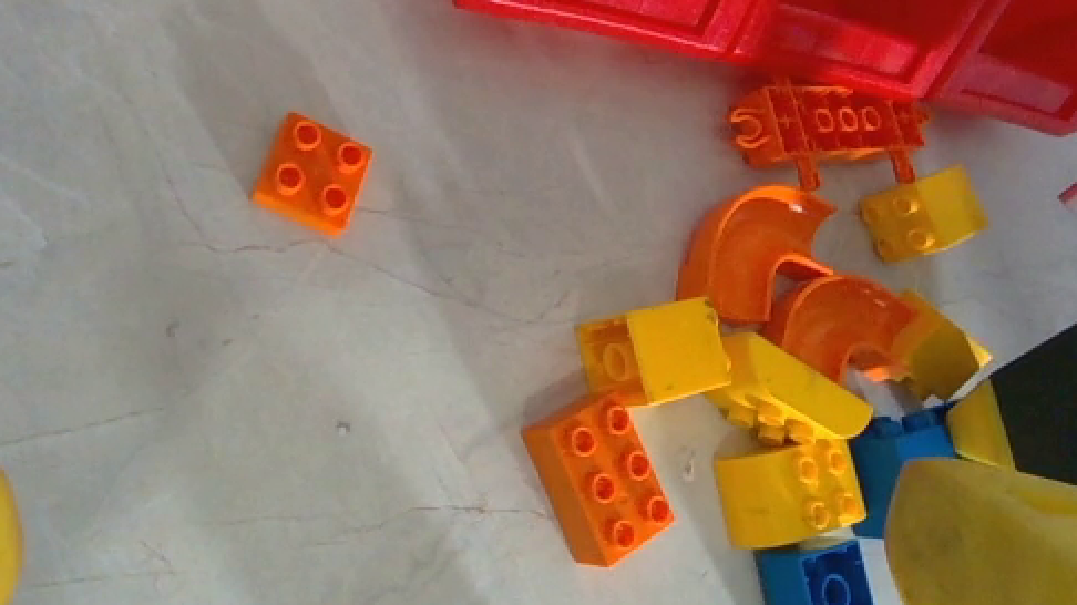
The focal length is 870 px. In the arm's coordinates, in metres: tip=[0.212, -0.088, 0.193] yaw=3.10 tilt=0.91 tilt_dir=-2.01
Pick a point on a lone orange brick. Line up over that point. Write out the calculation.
Lone orange brick: at (313, 171)
Where the gripper would land: (160, 511)
Gap right in the image: about 0.036 m
Gap up in the image: about 0.103 m
Image right, in the arm's axes = (cos(yaw), sin(yaw)) = (cos(3.10), sin(3.10)) = (-0.999, 0.042)
Image up, in the arm's axes = (-sin(yaw), cos(yaw)) = (-0.042, -0.999)
Move = gap right * image right + gap up * image up = 0.036 * (-0.999, 0.042) + 0.103 * (-0.042, -0.999) = (-0.040, -0.101) m
Target = tip + move = (0.212, -0.088) + (-0.040, -0.101) = (0.172, -0.189) m
Distance to move = sqrt((-0.040)^2 + (-0.101)^2) = 0.109 m
Already lined up (within 0.02 m)? 0.109 >= 0.02, so no
